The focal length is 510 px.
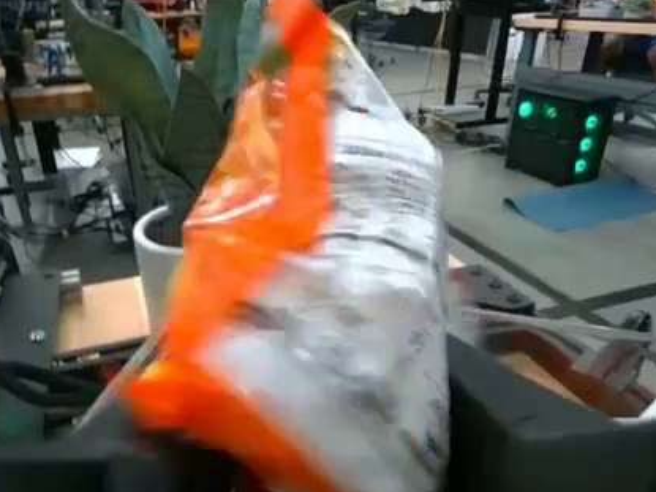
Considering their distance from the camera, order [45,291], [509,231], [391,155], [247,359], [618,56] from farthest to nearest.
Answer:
[618,56] → [509,231] → [45,291] → [391,155] → [247,359]

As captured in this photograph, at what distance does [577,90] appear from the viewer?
282.0 centimetres

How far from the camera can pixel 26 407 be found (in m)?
0.27

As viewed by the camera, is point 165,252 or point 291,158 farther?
point 165,252

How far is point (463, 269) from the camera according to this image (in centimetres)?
41.9

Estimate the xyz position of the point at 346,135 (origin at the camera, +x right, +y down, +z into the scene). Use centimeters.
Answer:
(0.3, -1.8, 8.3)

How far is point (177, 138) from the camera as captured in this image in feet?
1.02

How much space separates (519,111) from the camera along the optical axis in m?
2.99

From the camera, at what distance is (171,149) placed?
12.42 inches

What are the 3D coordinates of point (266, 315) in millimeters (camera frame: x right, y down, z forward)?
(-8, 9, 66)

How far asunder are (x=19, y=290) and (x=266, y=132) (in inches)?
15.20

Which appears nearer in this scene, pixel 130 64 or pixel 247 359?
pixel 247 359

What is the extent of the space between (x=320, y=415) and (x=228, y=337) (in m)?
0.01

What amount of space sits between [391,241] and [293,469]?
3.4cm

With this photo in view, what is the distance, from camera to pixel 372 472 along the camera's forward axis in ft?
0.22

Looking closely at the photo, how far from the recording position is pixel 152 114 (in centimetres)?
31.0

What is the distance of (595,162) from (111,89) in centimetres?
297.7

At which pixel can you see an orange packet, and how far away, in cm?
(307, 269), 7.0 cm
